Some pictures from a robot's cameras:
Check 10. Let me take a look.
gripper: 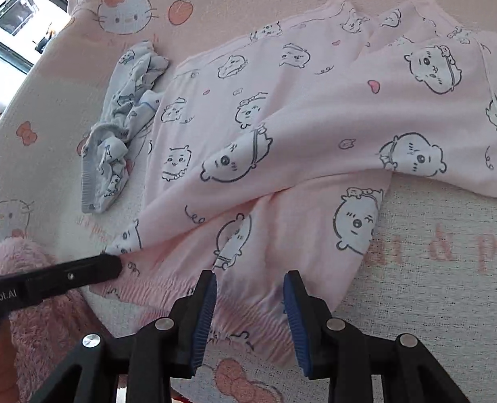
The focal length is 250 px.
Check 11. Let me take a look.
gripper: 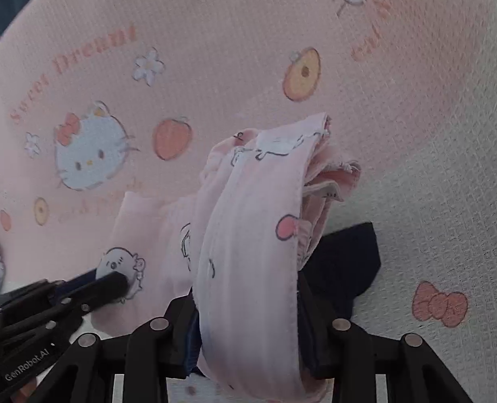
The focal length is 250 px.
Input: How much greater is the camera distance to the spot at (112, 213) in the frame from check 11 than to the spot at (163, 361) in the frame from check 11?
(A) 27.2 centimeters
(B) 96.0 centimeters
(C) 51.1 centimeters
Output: (A) 27.2 centimeters
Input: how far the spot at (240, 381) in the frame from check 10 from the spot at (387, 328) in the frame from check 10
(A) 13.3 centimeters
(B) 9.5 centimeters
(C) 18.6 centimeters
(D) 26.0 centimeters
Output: (B) 9.5 centimeters
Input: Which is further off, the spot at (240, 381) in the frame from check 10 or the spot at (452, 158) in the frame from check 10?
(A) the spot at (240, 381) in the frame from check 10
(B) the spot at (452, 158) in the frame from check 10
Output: (A) the spot at (240, 381) in the frame from check 10
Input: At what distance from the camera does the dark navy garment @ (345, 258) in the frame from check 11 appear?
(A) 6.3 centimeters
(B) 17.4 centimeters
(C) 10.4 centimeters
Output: (B) 17.4 centimeters
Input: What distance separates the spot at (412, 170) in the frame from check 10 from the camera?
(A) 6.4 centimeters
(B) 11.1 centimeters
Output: (B) 11.1 centimeters
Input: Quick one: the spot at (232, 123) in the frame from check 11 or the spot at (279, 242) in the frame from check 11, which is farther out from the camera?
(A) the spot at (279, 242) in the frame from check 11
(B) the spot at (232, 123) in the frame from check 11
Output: (B) the spot at (232, 123) in the frame from check 11
